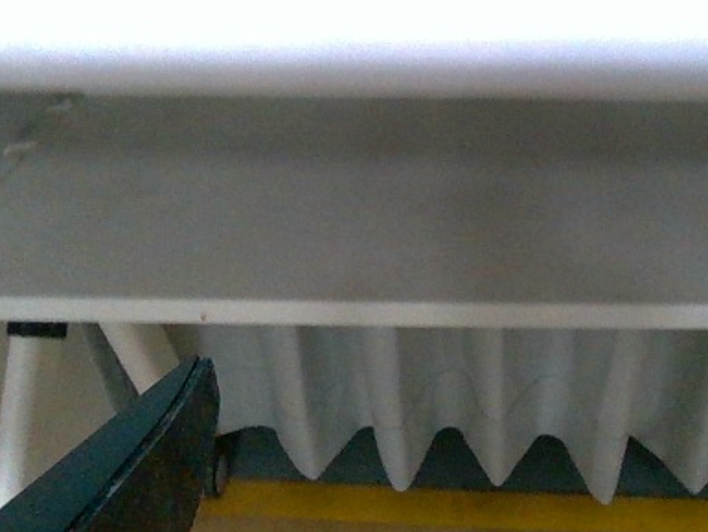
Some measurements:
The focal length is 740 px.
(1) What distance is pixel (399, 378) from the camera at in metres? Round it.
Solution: 0.84
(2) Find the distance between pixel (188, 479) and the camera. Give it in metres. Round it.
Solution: 0.10
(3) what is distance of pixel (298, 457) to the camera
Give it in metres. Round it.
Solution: 0.90
